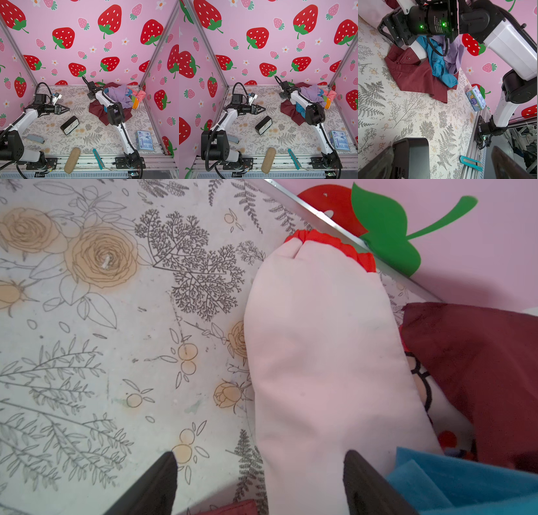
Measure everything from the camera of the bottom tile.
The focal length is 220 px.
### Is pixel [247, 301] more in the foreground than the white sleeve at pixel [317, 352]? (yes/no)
no

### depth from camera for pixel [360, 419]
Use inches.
5.3 in

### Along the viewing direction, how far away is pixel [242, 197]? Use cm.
17.6 cm

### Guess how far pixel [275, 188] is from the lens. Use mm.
194 mm

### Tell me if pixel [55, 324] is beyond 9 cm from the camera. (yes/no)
yes

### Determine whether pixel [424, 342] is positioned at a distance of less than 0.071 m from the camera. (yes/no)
no

